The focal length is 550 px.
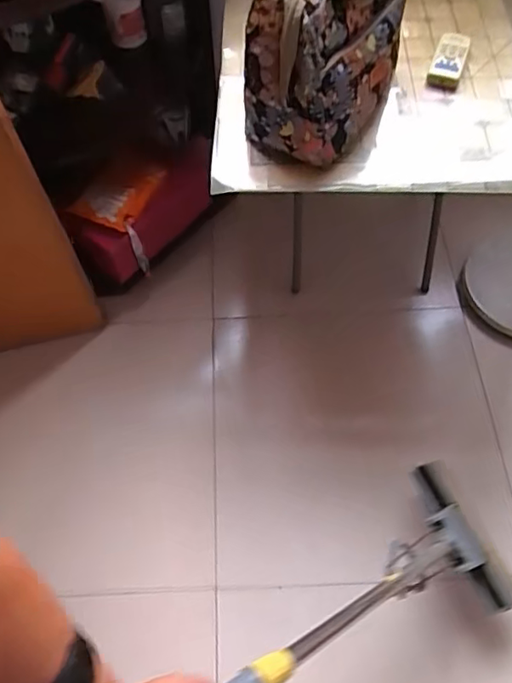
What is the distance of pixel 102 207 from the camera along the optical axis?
1.180 metres

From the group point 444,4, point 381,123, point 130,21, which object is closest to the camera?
point 381,123

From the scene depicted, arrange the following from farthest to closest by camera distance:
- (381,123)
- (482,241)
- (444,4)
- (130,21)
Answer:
(482,241) → (130,21) → (444,4) → (381,123)

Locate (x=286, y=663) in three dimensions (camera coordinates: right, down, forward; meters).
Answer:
(0.031, 0.327, 0.559)

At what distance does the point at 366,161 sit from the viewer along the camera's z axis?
918 millimetres

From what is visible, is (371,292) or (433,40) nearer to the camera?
(433,40)

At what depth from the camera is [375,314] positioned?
1337 mm

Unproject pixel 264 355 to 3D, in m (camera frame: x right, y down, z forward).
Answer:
(0.023, 0.038, 1.469)

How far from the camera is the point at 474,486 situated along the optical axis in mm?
1094

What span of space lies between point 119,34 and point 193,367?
2.538 ft

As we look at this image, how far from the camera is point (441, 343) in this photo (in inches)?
54.85

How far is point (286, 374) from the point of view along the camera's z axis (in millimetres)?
1491

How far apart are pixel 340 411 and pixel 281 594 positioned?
586 millimetres

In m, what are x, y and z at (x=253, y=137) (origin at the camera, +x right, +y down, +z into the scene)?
(-0.005, -0.324, 0.880)

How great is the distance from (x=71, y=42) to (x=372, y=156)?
0.671 metres

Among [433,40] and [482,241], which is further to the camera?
[482,241]

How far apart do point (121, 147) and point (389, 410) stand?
921 mm

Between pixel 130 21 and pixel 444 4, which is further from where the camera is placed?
pixel 130 21

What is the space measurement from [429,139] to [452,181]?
9.5 cm

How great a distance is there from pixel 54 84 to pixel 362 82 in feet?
2.069

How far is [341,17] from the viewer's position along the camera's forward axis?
747mm

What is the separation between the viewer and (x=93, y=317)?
1.204 meters

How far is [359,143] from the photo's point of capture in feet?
2.899
